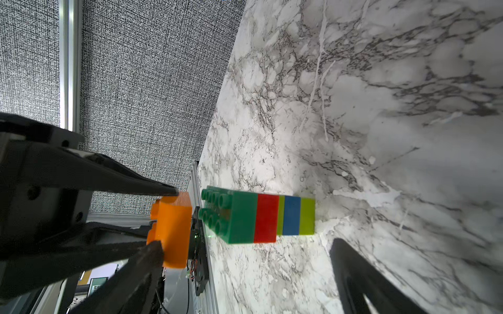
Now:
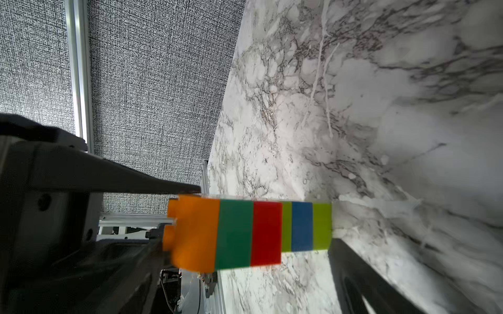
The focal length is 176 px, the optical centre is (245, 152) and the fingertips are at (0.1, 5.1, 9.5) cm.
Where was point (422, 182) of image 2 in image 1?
[401, 178]
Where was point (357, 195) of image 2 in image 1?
[349, 189]
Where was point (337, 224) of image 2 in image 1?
[331, 214]
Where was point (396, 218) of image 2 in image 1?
[380, 207]
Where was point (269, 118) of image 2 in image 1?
[267, 122]
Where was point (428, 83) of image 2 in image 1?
[406, 100]
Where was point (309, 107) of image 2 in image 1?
[306, 114]
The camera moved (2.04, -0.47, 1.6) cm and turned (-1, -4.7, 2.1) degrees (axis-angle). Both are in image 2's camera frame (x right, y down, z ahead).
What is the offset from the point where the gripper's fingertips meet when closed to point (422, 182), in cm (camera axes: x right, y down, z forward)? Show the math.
Match in image 1: (401, 178)
Lens distortion: small
With the camera's turn undone = (401, 178) rotated by (1, 4.7, -2.1) degrees = (429, 170)
Shift in y = 170 − 182 = -12 px
Pixels from centre = 170 − 152 = 18 px
Depth = (focal length × move down − pixels from centre × move ahead) ÷ shift = (176 × (-0.47) − 18 × 1.6) ÷ (-12) = (-82.72 − 28.8) ÷ (-12) = -111.52 ÷ (-12) = 9.3 cm
Right of the camera = (x − centre x) × depth ÷ focal length = (422 − 245) × 9.3 ÷ 176 = 9.4 cm
Down from the camera = (y − centre y) × depth ÷ focal length = (182 − 152) × 9.3 ÷ 176 = 1.6 cm
From the fingertips = (right, down, depth) − fingertips = (9.4, 1.6, 9.3) − (0.1, 5.1, 9.5) = (9.3, -3.5, -0.2) cm
Would the fingertips close on that exact spot? no
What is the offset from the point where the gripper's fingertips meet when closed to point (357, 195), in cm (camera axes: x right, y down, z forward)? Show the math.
Match in image 1: (349, 189)
Lens distortion: small
With the camera's turn undone = (349, 189) rotated by (1, 4.7, -2.1) degrees = (370, 183)
Shift in x = 370 − 357 = 13 px
Pixels from centre = 370 − 245 = 125 px
Depth = (focal length × move right − pixels from centre × move ahead) ÷ shift = (176 × 2.04 − 125 × 1.6) ÷ 13 = (359.04 − 200) ÷ 13 = 159.04 ÷ 13 = 12.2 cm
Right of the camera ≈ 7.8 cm
Down from the camera ≈ 2.8 cm
From the fingertips = (right, down, depth) − fingertips = (7.8, 2.8, 12.2) − (0.1, 5.1, 9.5) = (7.7, -2.3, 2.7) cm
Would the fingertips close on that exact spot? no
